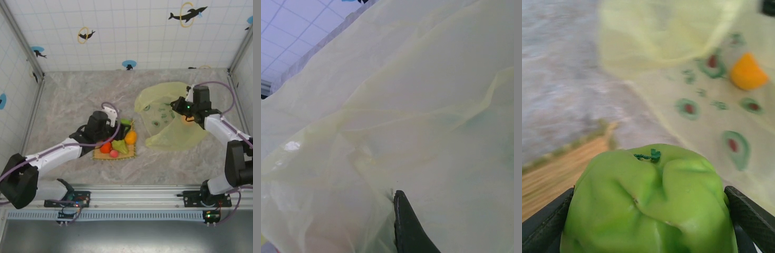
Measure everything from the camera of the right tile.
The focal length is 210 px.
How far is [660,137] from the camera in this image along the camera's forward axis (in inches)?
10.79

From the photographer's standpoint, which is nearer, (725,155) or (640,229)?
(640,229)

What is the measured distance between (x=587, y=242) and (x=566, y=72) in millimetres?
254

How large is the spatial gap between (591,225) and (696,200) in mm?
37

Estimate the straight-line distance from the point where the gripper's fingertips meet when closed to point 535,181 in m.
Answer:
0.150

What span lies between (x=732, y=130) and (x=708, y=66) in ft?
0.426

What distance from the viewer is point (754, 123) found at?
344 millimetres

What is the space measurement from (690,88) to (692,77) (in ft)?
0.083

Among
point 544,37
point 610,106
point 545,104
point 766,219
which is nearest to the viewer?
point 766,219

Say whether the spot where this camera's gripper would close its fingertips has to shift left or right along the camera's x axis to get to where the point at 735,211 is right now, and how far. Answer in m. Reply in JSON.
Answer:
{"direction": "right", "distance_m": 0.032}

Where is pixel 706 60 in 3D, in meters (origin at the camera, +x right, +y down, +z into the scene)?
(0.108, -0.122, 0.382)

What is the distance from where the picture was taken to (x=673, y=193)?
0.073 m

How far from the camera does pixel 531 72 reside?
0.260m

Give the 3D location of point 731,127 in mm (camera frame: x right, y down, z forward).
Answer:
(129, 2, 322)

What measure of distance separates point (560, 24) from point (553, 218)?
326 millimetres

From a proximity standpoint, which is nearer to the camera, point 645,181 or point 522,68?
point 645,181

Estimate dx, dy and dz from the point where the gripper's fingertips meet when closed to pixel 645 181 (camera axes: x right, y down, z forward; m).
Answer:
(-0.002, -0.013, -0.020)

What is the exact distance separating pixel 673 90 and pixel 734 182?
6.22 inches

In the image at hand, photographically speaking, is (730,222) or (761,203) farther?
(761,203)

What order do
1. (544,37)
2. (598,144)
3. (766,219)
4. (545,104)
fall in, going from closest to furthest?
(766,219) → (598,144) → (545,104) → (544,37)

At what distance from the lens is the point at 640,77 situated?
0.313 meters

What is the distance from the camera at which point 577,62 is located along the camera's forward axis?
0.951 feet

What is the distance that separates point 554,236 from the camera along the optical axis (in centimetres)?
7.1

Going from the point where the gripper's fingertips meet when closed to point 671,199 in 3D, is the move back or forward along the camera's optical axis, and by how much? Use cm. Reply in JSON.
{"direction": "back", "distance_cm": 2.5}

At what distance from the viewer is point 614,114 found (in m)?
0.269

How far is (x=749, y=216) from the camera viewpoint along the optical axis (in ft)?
0.226

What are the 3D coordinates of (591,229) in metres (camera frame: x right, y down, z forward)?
(-0.019, 0.034, 0.068)
